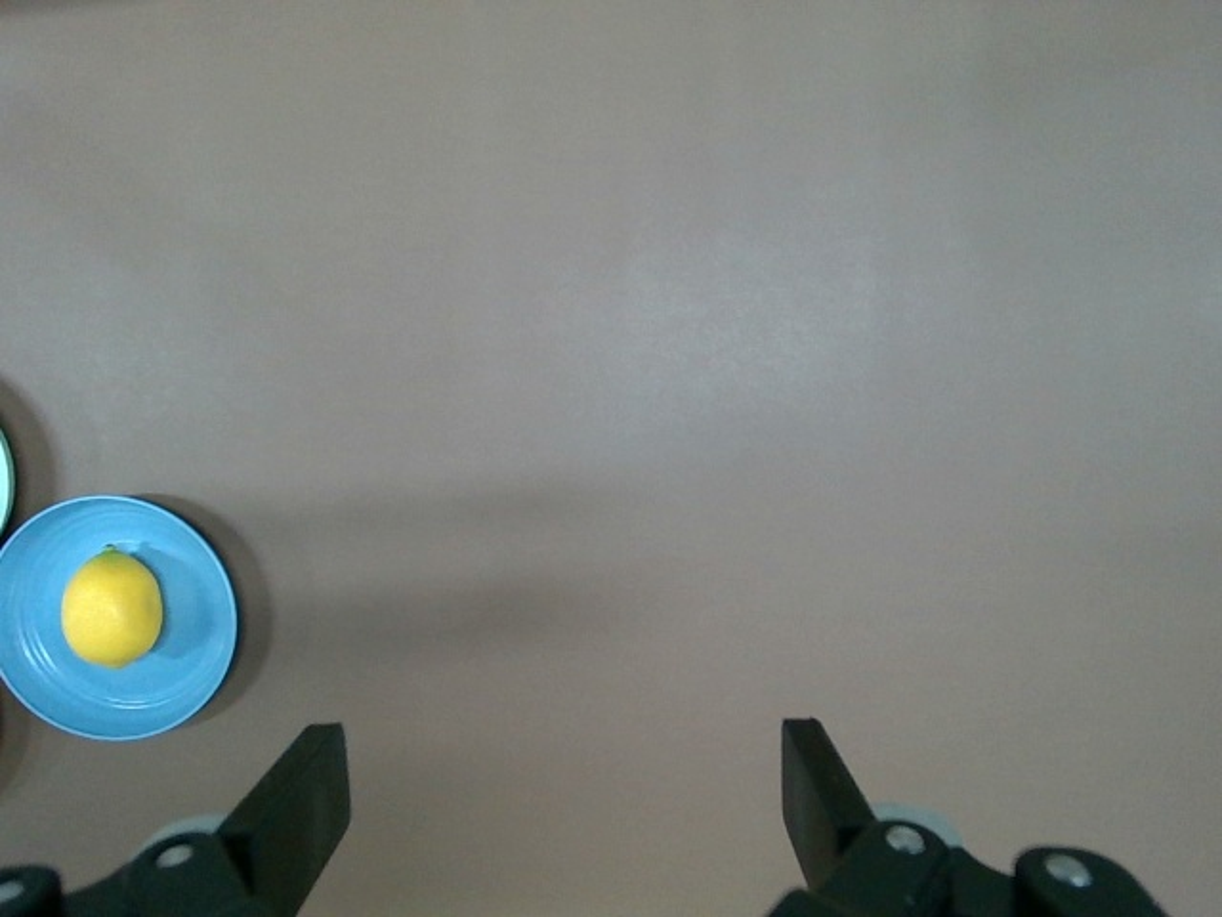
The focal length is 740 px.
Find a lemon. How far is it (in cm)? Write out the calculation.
Position in the image: (115, 608)
Endpoints: (75, 574), (149, 648)
Span in the image = sqrt((149 - 75)^2 + (648 - 574)^2) = 105 px
Physical span: about 7.7 cm
Depth = focal length * physical span / span in the image = 740 * 7.7 / 105 = 54.3 cm
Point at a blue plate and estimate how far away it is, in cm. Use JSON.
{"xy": [191, 671], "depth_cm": 59.4}
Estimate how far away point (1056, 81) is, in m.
0.57
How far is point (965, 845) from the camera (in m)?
0.62
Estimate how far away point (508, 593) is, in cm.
60.6
